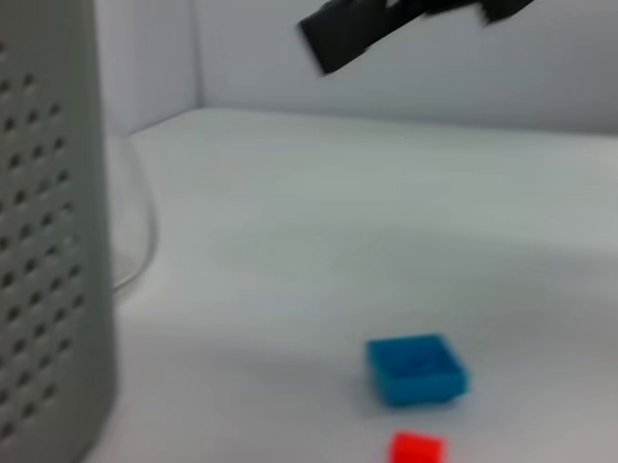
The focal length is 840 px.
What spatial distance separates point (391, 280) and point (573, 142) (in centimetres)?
31.6

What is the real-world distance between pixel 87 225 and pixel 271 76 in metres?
0.560

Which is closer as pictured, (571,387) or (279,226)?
(571,387)

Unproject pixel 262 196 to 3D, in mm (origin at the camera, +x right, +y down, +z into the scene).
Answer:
(-31, -23, 559)

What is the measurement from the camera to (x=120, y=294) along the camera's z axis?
1.362ft

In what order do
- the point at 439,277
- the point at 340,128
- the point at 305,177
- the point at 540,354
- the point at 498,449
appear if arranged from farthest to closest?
the point at 340,128, the point at 305,177, the point at 439,277, the point at 540,354, the point at 498,449

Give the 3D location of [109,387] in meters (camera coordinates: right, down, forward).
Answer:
(-0.068, 0.053, 0.290)

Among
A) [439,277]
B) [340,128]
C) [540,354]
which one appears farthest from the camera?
[340,128]

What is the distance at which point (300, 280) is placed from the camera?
42.5 centimetres

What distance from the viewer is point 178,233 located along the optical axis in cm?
49.3

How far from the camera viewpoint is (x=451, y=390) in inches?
12.26

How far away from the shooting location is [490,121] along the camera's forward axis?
752 mm

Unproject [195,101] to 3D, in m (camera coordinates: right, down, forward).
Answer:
(-0.112, -0.128, 0.822)

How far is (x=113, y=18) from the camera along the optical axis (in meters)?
0.691

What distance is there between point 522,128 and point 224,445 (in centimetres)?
52.7

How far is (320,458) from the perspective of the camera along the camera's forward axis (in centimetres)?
28.7

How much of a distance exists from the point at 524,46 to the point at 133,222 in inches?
17.05

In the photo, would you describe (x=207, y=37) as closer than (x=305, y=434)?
No

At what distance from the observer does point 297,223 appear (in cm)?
50.5

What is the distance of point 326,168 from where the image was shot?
2.021 feet

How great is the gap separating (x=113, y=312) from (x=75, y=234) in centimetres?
4.2

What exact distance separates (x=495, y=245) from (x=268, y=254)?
0.411ft

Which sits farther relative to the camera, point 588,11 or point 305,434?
point 588,11
